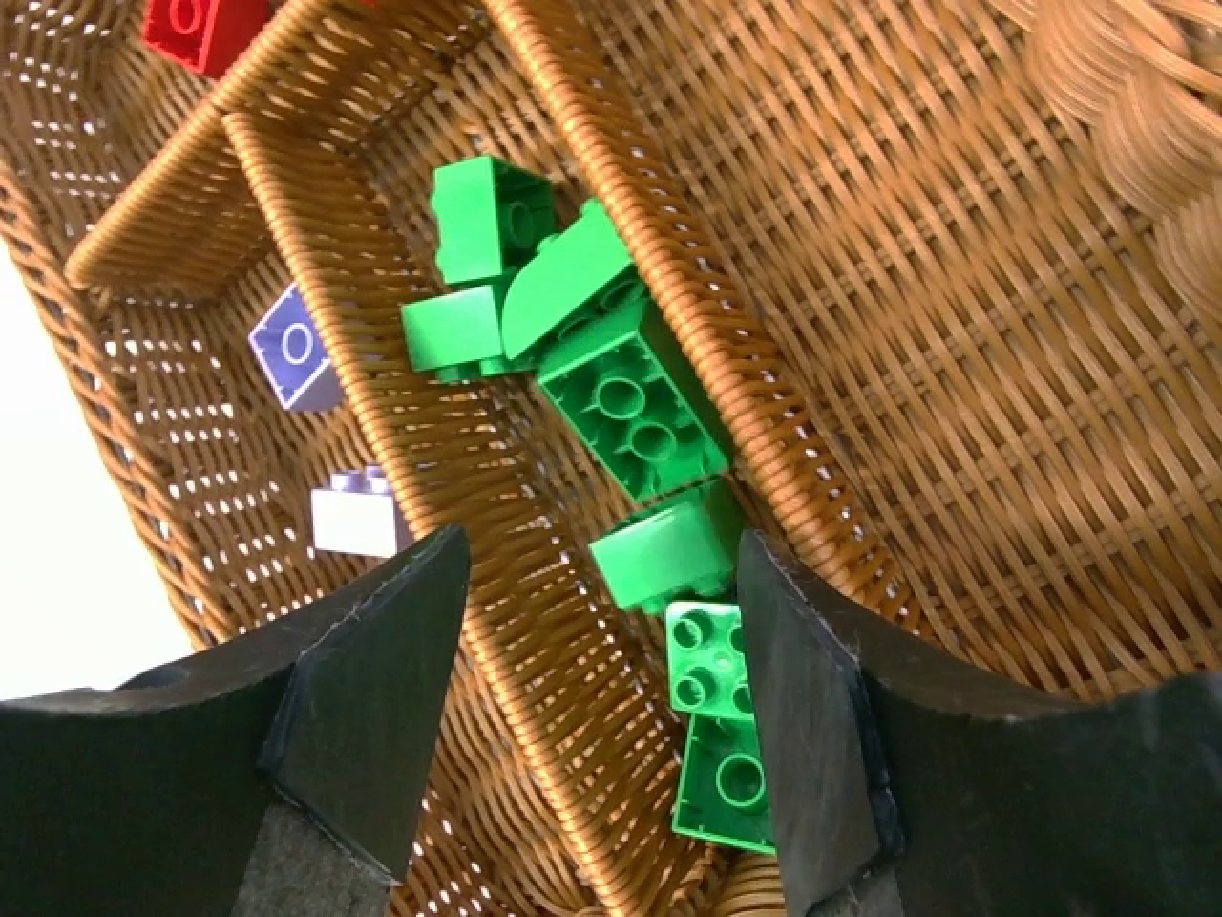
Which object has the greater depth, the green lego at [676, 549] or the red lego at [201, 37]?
The red lego.
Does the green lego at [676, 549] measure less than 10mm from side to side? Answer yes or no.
No.
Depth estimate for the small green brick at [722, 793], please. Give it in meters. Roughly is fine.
0.19m.
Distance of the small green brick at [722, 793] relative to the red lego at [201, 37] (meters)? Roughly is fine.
0.29m.
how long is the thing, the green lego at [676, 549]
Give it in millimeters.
40mm.
